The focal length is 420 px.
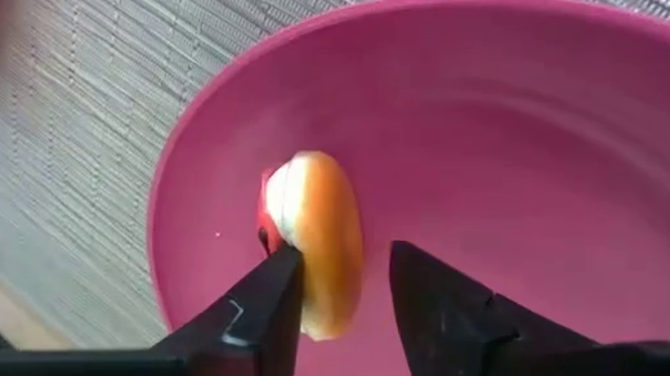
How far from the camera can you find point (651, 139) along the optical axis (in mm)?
93

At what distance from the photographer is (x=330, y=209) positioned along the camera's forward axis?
99 millimetres

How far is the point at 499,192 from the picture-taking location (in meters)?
0.112

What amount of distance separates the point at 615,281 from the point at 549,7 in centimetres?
7.4

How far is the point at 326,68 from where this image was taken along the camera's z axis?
10.9cm

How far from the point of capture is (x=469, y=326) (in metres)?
0.067

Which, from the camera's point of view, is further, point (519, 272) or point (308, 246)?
point (519, 272)

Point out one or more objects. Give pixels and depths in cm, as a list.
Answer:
- small red-iced donut (316, 241): 9.6 cm

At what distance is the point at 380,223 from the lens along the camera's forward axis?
0.130m

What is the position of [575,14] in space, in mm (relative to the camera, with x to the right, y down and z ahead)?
(45, -33, 81)

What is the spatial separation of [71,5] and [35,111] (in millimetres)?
62

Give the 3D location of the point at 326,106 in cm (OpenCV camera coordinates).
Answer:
(-0.2, -2.3, 11.7)

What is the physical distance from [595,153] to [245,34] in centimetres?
10.0

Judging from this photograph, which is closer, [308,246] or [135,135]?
[308,246]

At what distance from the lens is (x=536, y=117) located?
102 mm

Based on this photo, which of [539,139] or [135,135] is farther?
[135,135]

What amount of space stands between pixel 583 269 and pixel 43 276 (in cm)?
28.3

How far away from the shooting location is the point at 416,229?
0.125 metres
